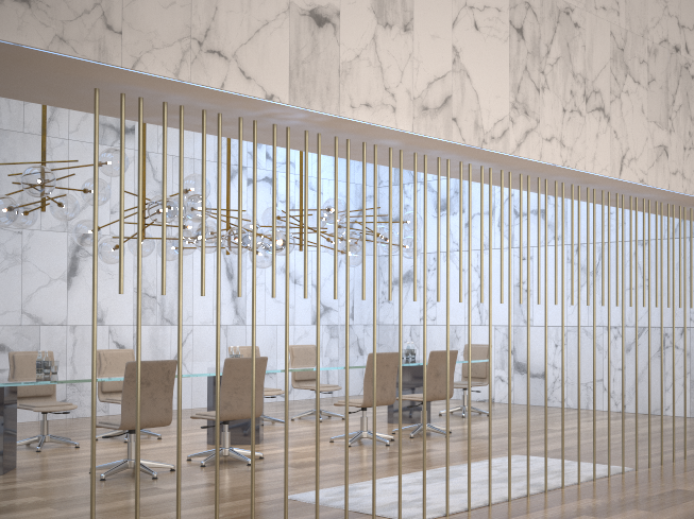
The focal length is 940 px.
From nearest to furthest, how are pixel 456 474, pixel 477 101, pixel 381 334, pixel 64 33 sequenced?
pixel 64 33 < pixel 477 101 < pixel 456 474 < pixel 381 334

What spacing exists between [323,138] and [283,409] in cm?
860

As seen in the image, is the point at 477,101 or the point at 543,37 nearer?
the point at 477,101

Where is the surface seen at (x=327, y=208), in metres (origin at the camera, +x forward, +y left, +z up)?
(10.58, 0.21, 0.57)

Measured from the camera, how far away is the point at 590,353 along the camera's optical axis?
13.9 metres

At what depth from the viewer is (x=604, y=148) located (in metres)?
7.43

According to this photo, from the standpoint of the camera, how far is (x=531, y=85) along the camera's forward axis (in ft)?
22.1

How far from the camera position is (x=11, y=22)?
4.09 m

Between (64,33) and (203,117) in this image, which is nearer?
(64,33)

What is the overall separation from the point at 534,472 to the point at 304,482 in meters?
2.00

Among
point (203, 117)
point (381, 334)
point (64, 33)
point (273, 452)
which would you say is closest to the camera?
point (64, 33)

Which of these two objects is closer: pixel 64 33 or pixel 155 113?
pixel 64 33

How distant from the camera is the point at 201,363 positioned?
10879 millimetres

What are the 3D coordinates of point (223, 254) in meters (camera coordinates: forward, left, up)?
(14.71, 1.89, 0.08)

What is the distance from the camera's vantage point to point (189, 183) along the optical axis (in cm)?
932

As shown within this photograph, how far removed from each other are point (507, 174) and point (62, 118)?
760 cm

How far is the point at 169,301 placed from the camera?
1400cm

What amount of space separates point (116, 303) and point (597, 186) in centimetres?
770

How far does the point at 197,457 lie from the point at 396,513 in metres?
3.30

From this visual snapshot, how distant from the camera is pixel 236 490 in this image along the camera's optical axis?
7.38 m

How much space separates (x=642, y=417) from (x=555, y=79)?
7.17 meters

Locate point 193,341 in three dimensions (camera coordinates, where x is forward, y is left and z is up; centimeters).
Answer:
(1427, 228, -123)

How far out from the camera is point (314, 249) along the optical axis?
16021 millimetres
